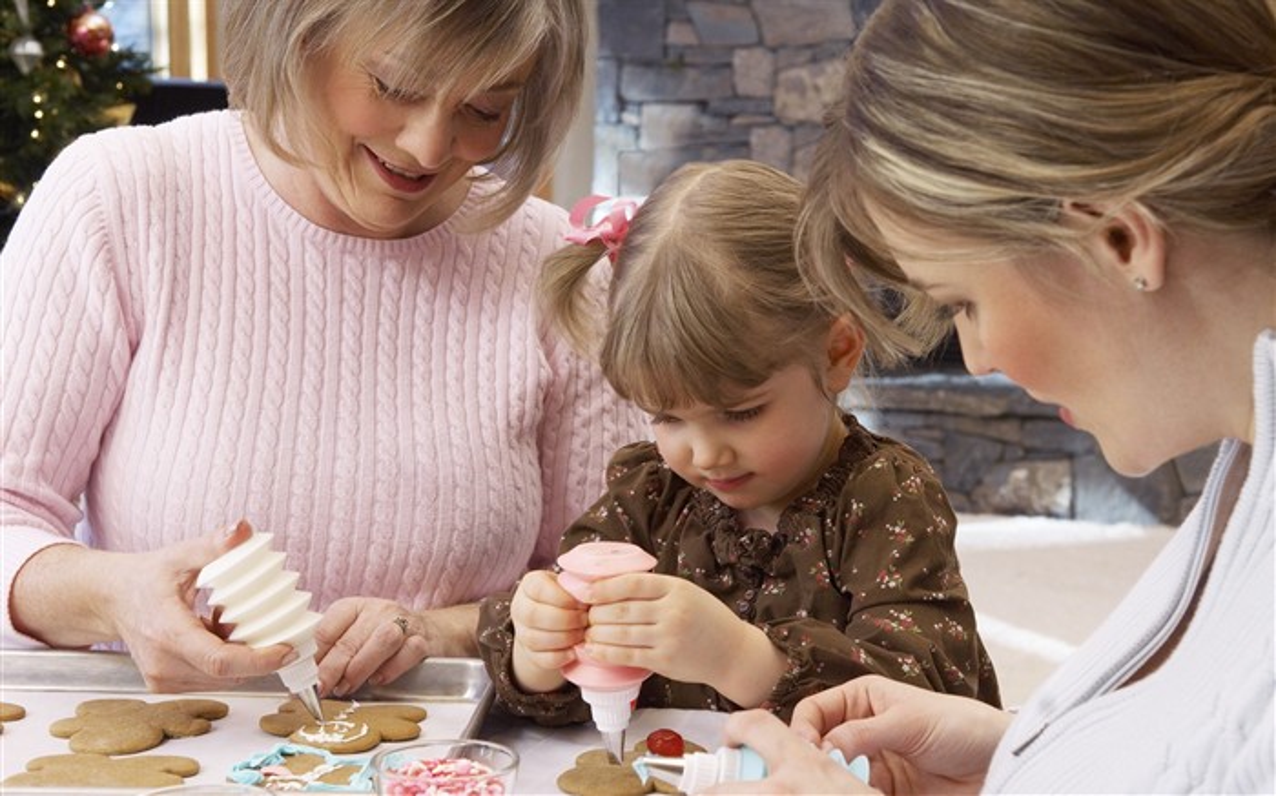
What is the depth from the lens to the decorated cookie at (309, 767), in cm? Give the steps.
Edge pixels: (231, 766), (372, 773)
True size across the line of sight: about 11.0 cm
Size in the image = sqrt((372 - 231)^2 + (773 - 766)^2) = 141 px
Focal length: about 1490 px
Depth = focal length * true size / size in the image = 1490 * 11.0 / 141 = 116.2 cm
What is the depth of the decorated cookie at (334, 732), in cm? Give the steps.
Edge pixels: (259, 724), (421, 729)
True size across the line of sight: about 13.7 cm
Size in the image = sqrt((421 - 259)^2 + (729 - 724)^2) = 162 px
Depth = focal length * true size / size in the image = 1490 * 13.7 / 162 = 126.0 cm
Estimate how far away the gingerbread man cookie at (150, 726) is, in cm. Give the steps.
Edge pixels: (51, 726), (213, 726)
True size across the line of sight: about 13.7 cm
Size in the image = 213 - 51 = 162 px
Depth = focal length * true size / size in the image = 1490 * 13.7 / 162 = 126.0 cm
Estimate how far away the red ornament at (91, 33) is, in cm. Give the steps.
Edge pixels: (90, 4), (90, 56)
True size across the line of sight: about 13.8 cm
Size in the image = 56 - 4 = 52 px
Depth = focal length * true size / size in the image = 1490 * 13.8 / 52 = 395.4 cm
